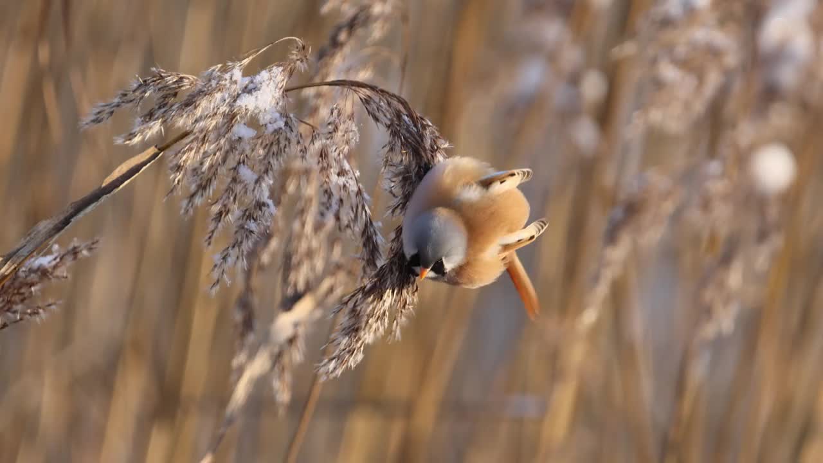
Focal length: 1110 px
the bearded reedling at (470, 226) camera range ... 57 cm
